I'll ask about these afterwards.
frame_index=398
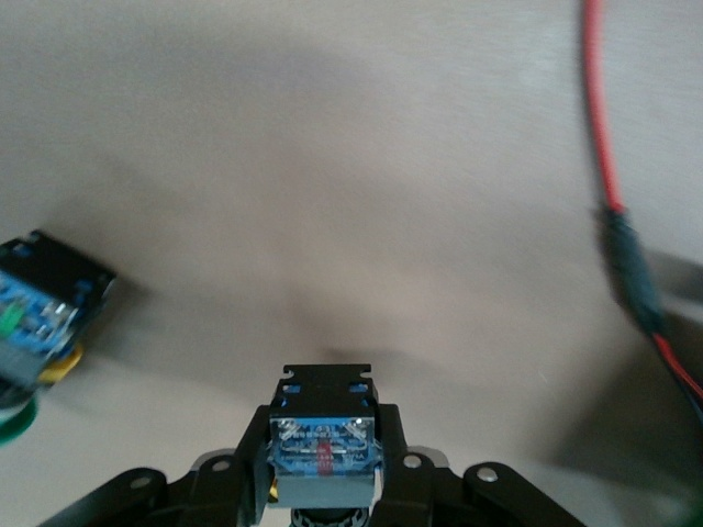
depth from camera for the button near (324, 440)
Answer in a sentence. The photo places the button near (324, 440) at a depth of 13.2 centimeters.
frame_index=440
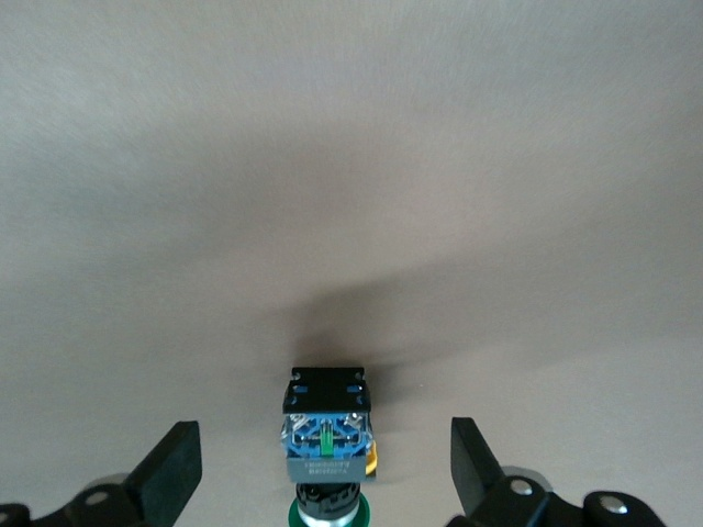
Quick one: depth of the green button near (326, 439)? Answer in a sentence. The green button near (326, 439) lies at roughly 17.2 centimeters from the camera.
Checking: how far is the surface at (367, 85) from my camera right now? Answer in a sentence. The distance from the camera to the surface at (367, 85) is 14.1 centimeters.
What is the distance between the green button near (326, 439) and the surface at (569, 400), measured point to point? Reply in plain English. Straight-line distance, the green button near (326, 439) to the surface at (569, 400): 11.8 centimeters.
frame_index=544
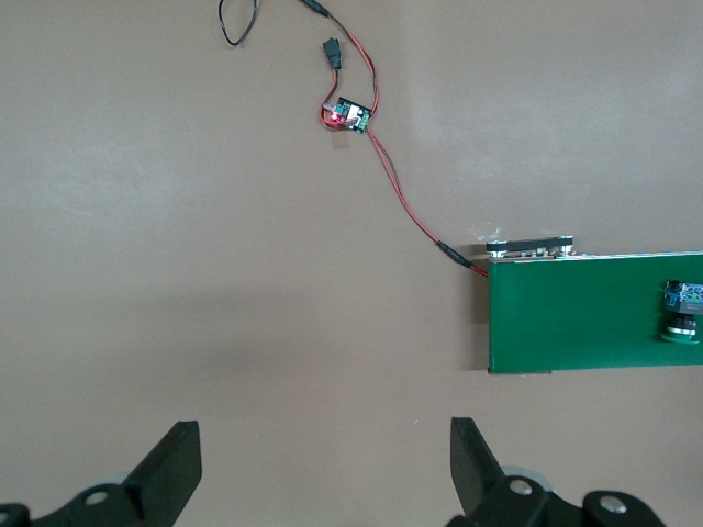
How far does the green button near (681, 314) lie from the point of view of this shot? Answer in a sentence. Judging by eye, the green button near (681, 314) is 54.4 centimeters from the camera.
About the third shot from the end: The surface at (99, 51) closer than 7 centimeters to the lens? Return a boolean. False
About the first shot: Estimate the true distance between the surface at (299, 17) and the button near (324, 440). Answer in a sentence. The surface at (299, 17) and the button near (324, 440) are 13.0 centimeters apart.
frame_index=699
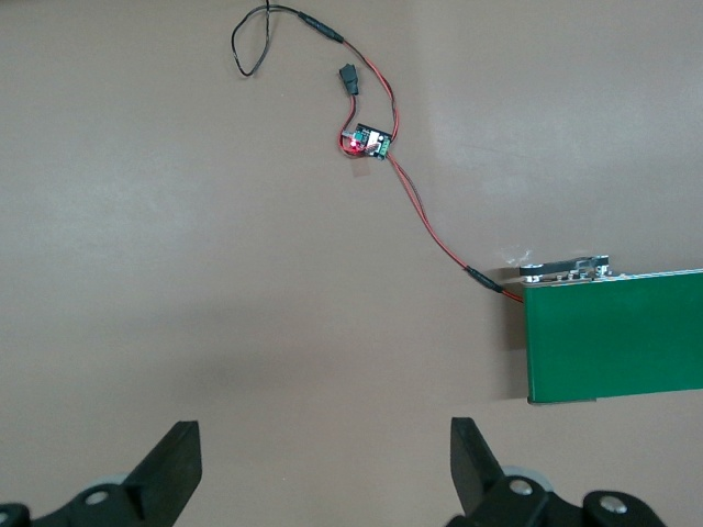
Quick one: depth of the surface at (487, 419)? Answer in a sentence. The depth of the surface at (487, 419) is 61.2 centimeters.
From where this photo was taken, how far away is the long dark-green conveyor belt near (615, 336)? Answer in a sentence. From the viewpoint of this photo, the long dark-green conveyor belt near (615, 336) is 52.4 centimeters away.
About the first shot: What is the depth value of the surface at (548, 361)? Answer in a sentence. The surface at (548, 361) is at a depth of 18.4 centimeters.
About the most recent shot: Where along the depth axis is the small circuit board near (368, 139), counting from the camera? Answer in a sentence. The z-distance from the camera to the small circuit board near (368, 139) is 56.5 centimeters.
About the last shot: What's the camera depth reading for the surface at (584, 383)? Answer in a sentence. Seen from the camera, the surface at (584, 383) lies at a depth of 53.0 centimeters.
